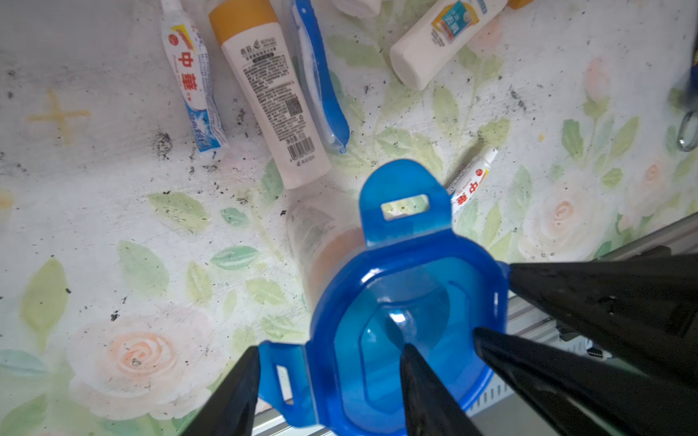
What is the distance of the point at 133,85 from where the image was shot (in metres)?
0.166

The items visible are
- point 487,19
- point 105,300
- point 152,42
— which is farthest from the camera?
point 487,19

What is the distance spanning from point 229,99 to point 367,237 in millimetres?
162

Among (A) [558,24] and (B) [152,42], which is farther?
(A) [558,24]

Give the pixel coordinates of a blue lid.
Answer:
[404,319]

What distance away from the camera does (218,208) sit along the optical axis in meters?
0.200

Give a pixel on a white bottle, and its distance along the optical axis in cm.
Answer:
(270,94), 17.1 cm

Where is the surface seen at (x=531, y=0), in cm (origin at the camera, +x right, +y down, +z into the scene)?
(15.7, -17.6, 23.5)

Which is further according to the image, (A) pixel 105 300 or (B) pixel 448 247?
(A) pixel 105 300

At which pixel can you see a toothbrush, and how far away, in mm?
(319,73), 189 mm

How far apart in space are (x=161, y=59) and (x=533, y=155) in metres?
0.348

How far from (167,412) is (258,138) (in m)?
0.234

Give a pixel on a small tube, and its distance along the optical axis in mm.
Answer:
[192,78], 163 mm

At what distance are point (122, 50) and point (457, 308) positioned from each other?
23.9 centimetres

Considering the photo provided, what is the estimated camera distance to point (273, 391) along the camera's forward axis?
0.310 feet

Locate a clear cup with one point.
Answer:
[319, 245]

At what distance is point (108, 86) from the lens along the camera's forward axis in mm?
162

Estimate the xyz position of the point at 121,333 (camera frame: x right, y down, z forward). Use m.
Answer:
(-0.177, 0.084, 0.197)

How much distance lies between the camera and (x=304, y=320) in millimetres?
247

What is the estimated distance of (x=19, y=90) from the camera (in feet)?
0.485

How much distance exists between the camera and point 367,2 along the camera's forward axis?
18.1 centimetres

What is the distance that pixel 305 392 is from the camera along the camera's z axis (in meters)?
0.091
